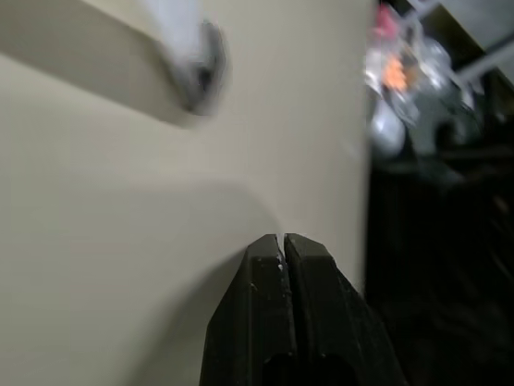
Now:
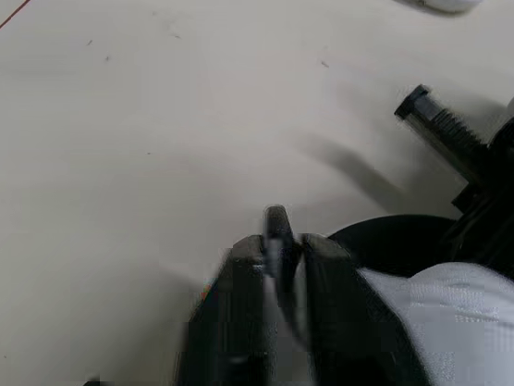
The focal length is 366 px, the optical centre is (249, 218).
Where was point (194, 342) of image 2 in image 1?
on the gripper
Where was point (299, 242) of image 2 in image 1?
on the gripper
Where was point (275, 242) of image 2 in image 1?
on the gripper
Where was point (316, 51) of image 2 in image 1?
out of view
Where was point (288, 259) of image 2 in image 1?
on the gripper
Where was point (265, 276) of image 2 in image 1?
on the gripper
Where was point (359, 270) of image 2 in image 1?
on the gripper
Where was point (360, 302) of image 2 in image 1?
on the gripper
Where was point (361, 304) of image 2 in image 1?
on the gripper
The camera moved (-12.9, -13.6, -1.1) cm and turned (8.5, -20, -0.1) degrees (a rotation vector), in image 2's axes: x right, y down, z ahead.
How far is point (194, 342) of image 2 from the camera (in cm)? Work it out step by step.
Match in image 1: it moves with the camera, so can't triangulate
Depth ≈ 6.5 cm
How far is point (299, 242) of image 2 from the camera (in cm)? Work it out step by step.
Match in image 1: it moves with the camera, so can't triangulate
Depth ≈ 9.9 cm
